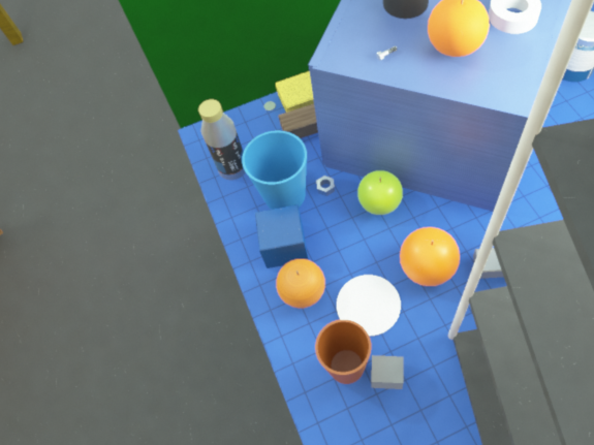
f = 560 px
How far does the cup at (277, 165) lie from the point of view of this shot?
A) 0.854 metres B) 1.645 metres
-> A) 0.854 metres
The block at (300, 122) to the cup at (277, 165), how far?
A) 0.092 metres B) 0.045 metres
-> A) 0.092 metres
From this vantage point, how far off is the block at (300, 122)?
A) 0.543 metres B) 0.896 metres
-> B) 0.896 metres
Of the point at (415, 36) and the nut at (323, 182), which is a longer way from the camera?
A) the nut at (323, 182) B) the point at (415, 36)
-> A) the nut at (323, 182)
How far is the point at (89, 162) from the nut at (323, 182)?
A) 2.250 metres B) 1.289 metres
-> B) 1.289 metres
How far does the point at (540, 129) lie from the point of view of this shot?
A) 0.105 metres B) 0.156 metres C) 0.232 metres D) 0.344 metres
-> D) 0.344 metres
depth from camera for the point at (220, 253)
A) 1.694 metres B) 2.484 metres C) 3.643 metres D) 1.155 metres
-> A) 1.694 metres
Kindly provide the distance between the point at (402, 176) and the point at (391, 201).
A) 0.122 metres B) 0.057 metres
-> B) 0.057 metres
